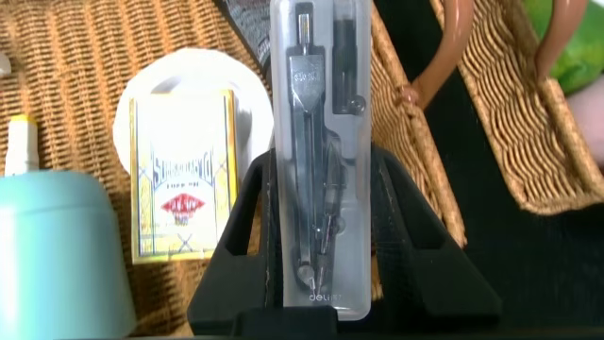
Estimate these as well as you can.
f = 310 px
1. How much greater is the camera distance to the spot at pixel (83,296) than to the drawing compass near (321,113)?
about 1.9 inches
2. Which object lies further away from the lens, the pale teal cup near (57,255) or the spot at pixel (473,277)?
the pale teal cup near (57,255)
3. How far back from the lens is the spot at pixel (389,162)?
about 4.2 inches
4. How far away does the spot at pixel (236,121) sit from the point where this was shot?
about 7.8 inches
